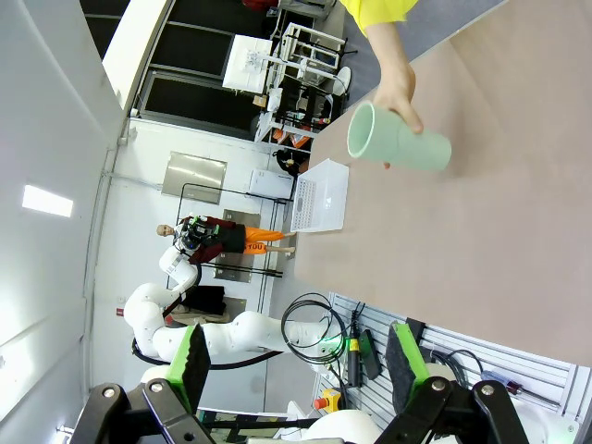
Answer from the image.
- Compare the depth of the surface at column 67, row 16 and the surface at column 300, row 149; which is closer to the camera?
- The surface at column 67, row 16.
- What's the depth to the surface at column 286, row 23 in metres?
- 4.33 m.
- Work out how far the surface at column 427, row 203 is from the camera's viewpoint. In metres, please.
- 0.63 m.
- What depth would a depth sensor at the camera report for the surface at column 306, row 145 in metres?
- 3.81 m.
